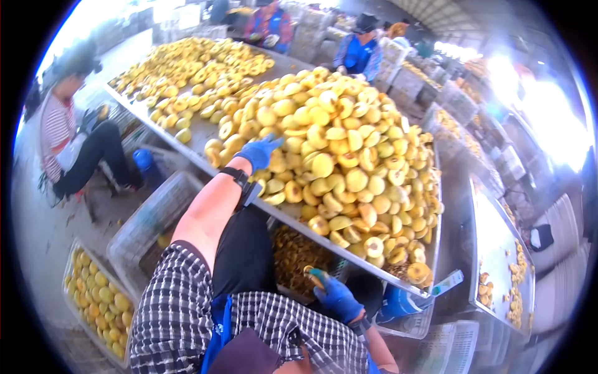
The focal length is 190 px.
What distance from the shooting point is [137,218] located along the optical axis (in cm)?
56.7

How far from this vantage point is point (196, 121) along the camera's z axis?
0.707m

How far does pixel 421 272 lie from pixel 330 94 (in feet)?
2.118

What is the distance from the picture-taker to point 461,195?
1212 mm

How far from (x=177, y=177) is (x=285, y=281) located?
0.644 m

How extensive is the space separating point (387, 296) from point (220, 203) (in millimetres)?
762

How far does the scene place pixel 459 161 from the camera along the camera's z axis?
1.179 m

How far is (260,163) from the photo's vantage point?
48.2cm

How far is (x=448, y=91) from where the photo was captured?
1801 mm

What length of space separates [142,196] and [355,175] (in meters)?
1.156

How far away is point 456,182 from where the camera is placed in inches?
49.42

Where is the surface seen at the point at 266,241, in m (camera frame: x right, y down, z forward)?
(-0.111, 0.139, 0.535)

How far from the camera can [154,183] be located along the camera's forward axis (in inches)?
33.61

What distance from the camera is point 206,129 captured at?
0.699m

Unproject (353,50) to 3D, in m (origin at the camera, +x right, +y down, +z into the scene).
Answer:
(0.399, -1.171, 1.216)

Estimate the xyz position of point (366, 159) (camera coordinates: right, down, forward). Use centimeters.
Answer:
(18.4, -10.1, 54.7)

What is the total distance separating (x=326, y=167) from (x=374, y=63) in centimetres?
122.8

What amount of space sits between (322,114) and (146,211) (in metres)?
0.793
